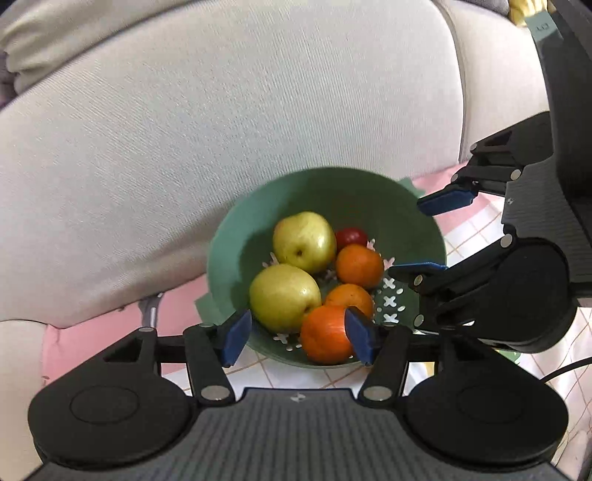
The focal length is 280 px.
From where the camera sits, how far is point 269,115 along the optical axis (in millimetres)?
263

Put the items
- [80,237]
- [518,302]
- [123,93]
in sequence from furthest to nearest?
[80,237] → [123,93] → [518,302]

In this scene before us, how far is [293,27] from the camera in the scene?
0.746 ft

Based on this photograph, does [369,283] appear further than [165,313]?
No

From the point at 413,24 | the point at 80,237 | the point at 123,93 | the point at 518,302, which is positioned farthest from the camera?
the point at 413,24

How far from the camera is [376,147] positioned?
33.2 cm

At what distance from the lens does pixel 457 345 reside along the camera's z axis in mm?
80

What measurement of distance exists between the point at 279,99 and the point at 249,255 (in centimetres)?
16.6

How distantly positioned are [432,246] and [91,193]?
1.079 ft

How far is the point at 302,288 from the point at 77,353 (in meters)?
0.318

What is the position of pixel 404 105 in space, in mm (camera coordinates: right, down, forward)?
(139, -188, 314)

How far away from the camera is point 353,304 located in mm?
222

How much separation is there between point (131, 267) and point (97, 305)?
86 millimetres

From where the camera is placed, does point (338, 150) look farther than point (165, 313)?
Yes

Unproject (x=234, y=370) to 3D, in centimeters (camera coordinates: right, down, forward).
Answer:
(-6.0, 11.4, 23.4)

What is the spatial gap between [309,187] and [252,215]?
0.217 ft

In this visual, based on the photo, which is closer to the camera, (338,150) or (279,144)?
(279,144)

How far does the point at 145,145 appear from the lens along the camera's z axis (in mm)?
229

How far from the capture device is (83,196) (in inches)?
8.73

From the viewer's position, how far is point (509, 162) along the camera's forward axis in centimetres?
11.4

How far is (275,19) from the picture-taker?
0.219 m

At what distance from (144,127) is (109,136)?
0.039 metres

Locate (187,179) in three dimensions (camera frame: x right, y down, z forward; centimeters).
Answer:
(-11.5, -6.9, 26.2)
